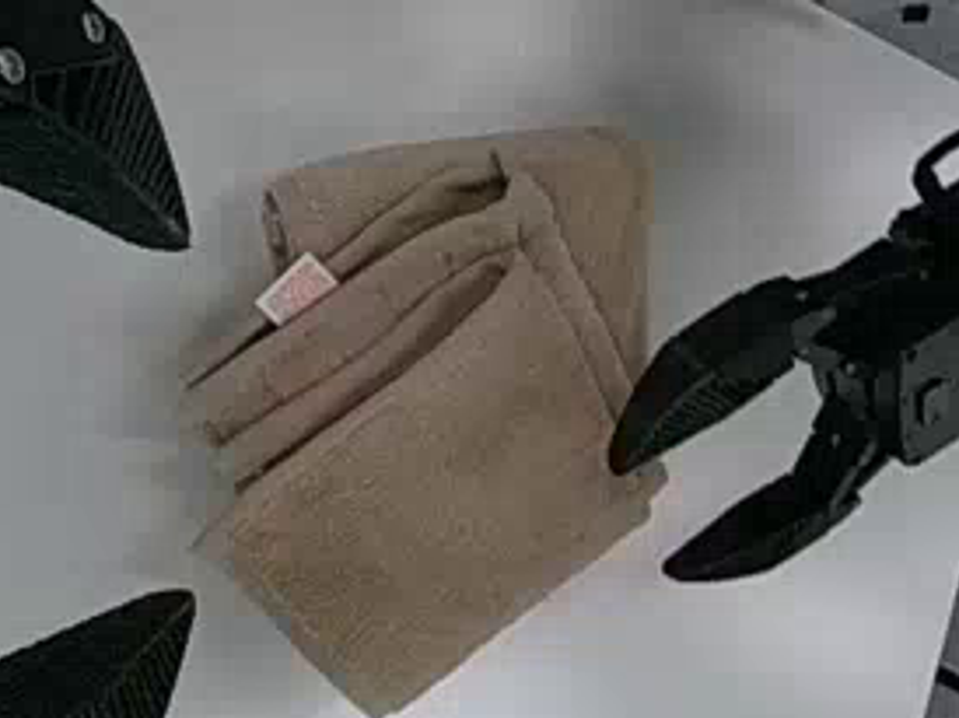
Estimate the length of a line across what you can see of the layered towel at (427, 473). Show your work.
Real size ≈ 22.3 cm
Opposite edges: (408, 145), (440, 677)
Size in the image = √((440 - 408)² + (677 - 145)²) = 533 px
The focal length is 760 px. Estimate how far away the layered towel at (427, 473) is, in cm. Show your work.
Distance = focal length · real size / size in the image = 760 · 22.3 / 533 = 31.8 cm
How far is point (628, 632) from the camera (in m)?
0.46
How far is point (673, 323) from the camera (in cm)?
41.8
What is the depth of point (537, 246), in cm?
31.8
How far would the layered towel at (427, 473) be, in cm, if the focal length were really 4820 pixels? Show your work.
Distance = focal length · real size / size in the image = 4820 · 22.3 / 533 = 201.7 cm
